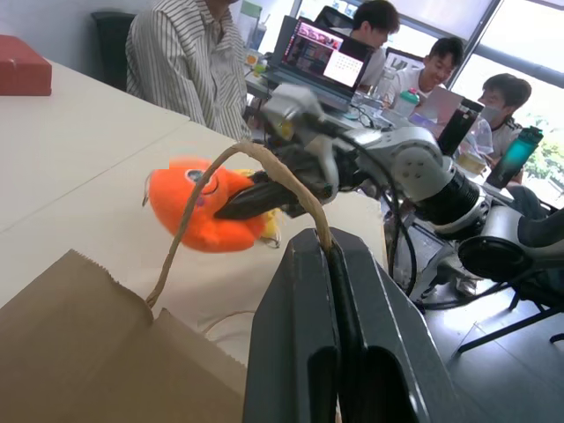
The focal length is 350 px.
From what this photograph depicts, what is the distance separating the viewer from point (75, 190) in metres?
0.423

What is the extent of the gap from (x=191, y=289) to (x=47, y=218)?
7.03 inches

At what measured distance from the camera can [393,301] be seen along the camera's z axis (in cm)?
6.5

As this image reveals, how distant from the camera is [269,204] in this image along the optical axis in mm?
272

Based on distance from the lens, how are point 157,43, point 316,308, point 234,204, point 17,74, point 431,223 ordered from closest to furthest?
point 316,308 < point 234,204 < point 431,223 < point 17,74 < point 157,43

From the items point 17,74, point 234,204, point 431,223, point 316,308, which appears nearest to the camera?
point 316,308

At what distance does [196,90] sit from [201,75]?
0.047 meters

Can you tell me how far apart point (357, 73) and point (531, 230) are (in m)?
1.159

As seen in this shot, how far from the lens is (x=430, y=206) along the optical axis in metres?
0.353

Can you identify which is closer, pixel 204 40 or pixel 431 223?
pixel 431 223

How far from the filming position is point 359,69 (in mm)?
1340

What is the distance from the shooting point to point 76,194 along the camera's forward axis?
1.373ft

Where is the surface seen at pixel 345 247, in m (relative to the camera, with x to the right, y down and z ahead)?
(0.016, 0.008, 0.078)

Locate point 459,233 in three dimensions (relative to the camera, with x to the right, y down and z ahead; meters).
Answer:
(0.191, 0.021, 0.359)

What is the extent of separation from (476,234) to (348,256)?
1.114 feet

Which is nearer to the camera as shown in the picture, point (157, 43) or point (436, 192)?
point (436, 192)

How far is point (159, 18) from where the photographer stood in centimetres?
94.2

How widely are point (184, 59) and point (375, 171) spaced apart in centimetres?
84.3

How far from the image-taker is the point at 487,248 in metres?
0.339

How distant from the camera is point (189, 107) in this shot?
993 mm

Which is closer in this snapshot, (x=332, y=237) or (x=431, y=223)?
(x=332, y=237)

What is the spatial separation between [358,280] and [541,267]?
1.186ft

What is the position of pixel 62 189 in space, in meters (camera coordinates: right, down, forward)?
(-0.258, -0.029, 0.417)
